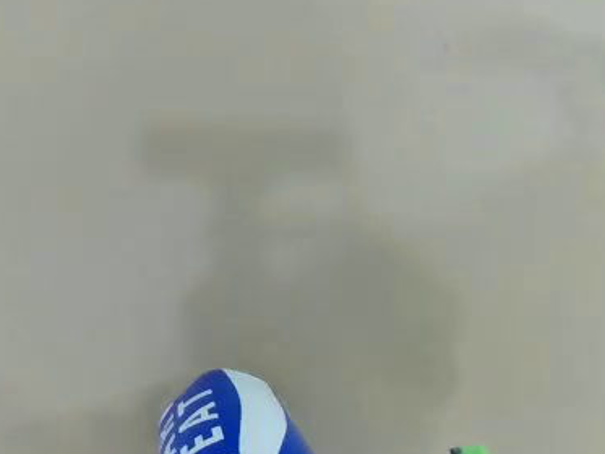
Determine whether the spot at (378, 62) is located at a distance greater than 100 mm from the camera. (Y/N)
Y.
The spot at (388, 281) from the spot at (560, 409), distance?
119 mm.
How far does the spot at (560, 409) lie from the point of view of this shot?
267 mm.
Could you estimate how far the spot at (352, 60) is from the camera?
237 mm.
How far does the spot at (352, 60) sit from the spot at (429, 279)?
98 mm.
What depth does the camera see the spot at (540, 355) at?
263 mm.
